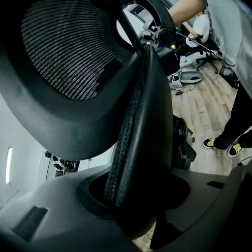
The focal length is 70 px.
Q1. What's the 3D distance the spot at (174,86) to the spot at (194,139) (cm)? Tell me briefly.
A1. About 106.0 cm apart.

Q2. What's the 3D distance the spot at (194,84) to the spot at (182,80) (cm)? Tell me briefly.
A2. About 23.5 cm apart.

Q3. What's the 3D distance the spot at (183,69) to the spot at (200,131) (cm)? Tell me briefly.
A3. About 146.9 cm apart.

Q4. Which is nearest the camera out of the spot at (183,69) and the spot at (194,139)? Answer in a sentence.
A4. The spot at (194,139) is in front.

